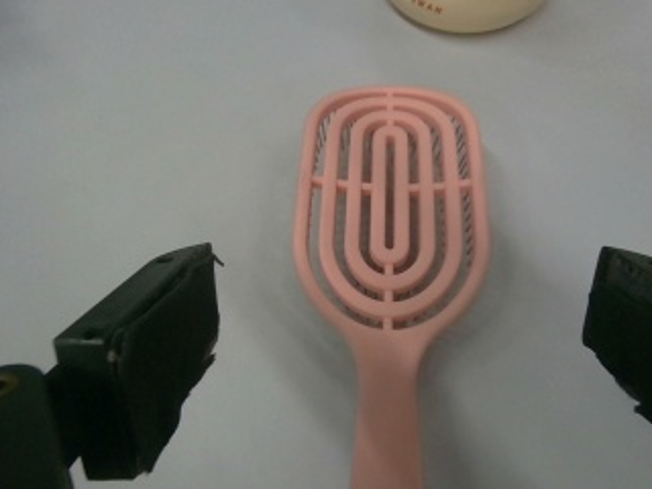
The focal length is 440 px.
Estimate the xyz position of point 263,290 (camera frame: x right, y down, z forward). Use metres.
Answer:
(-0.026, 0.020, 0.194)

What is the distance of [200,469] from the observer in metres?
0.168

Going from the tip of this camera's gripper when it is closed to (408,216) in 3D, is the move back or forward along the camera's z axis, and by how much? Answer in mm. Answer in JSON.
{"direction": "forward", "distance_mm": 54}

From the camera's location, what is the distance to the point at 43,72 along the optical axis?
0.853 feet

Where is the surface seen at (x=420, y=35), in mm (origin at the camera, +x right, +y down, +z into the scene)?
(54, -118, 245)

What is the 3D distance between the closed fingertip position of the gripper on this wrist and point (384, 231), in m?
0.055

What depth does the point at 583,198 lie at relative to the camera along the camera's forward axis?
0.642ft

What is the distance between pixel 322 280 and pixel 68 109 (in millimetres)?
173

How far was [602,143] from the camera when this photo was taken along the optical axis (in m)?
0.206

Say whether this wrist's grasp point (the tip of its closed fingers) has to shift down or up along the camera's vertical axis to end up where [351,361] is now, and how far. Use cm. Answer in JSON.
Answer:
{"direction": "down", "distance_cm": 4.1}

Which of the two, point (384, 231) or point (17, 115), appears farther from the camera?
point (17, 115)

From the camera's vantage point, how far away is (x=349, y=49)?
0.246 m

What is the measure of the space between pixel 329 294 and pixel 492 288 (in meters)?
0.069

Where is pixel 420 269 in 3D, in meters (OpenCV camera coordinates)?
(0.034, 0.009, 0.158)

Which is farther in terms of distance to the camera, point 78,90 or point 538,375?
point 78,90

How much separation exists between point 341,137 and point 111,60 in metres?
0.161

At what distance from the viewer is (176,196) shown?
0.715ft

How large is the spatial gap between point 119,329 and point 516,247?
169 millimetres

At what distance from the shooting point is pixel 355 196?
0.169m

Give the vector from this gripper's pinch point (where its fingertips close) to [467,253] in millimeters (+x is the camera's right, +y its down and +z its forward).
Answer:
(37, -3, 52)

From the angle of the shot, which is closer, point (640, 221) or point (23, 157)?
point (640, 221)

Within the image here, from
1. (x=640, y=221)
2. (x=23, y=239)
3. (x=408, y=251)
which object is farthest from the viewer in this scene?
(x=23, y=239)

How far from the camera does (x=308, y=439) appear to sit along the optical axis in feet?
0.552

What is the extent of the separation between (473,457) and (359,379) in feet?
0.175

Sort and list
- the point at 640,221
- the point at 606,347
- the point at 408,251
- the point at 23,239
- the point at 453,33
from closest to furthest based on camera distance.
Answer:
the point at 606,347 → the point at 408,251 → the point at 640,221 → the point at 23,239 → the point at 453,33

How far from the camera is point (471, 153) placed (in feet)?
0.555

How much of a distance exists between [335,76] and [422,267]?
0.132m
